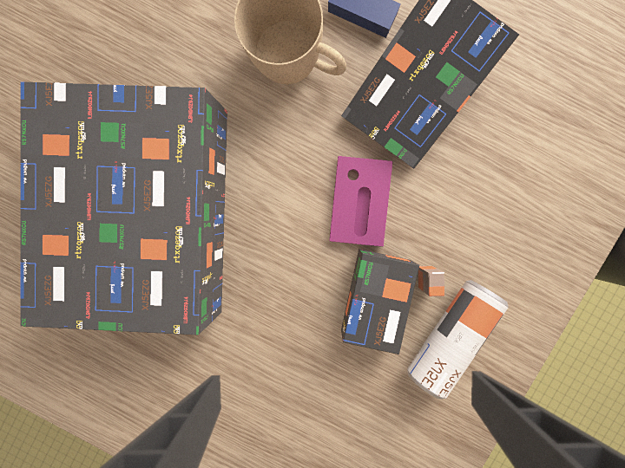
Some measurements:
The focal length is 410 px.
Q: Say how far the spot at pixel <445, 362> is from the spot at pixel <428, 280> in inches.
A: 3.7
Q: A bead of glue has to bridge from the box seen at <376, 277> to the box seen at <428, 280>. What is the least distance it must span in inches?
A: 0.4
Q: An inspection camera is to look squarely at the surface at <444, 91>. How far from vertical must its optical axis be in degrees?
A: 17
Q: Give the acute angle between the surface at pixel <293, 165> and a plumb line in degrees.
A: 90
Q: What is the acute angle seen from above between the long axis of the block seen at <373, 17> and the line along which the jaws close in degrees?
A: 25
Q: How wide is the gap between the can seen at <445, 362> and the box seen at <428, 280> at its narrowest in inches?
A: 0.9
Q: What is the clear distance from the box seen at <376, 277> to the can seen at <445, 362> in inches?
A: 1.1
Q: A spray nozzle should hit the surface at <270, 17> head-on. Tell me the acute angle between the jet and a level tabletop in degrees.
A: 9
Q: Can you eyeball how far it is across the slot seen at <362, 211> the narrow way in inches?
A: 0.6
